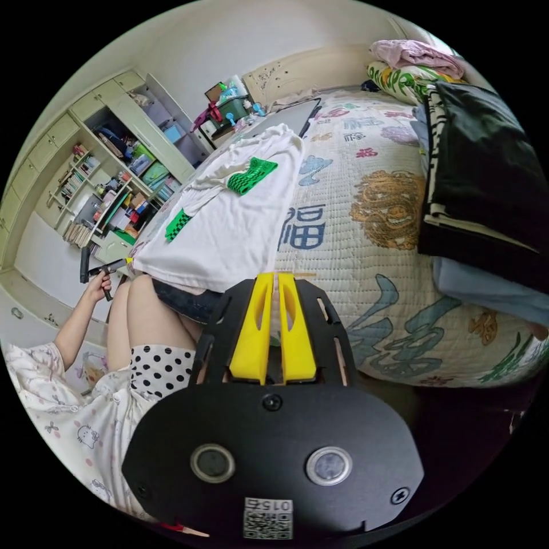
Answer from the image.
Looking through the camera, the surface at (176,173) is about 248 cm away.
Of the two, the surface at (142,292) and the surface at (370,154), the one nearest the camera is the surface at (370,154).
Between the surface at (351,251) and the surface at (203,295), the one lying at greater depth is the surface at (203,295).
